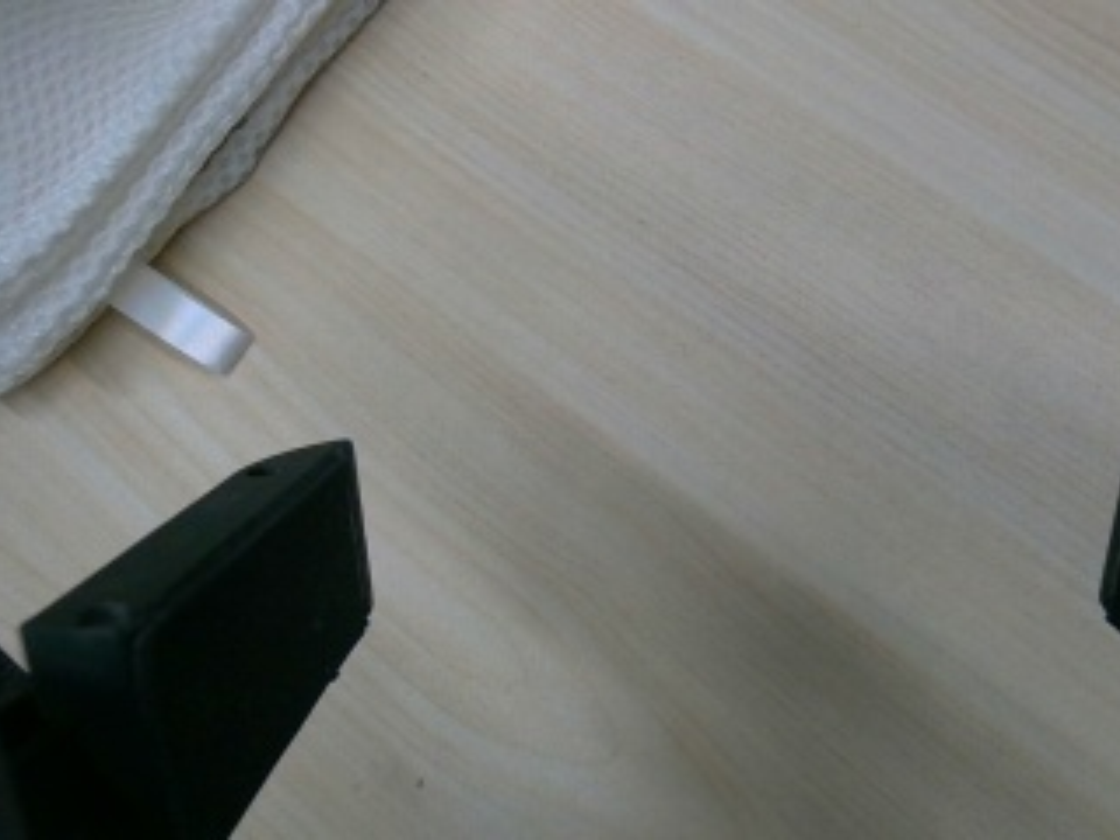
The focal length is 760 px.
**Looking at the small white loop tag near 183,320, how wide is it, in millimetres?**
13 millimetres

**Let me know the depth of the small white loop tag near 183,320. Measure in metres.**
0.162 metres

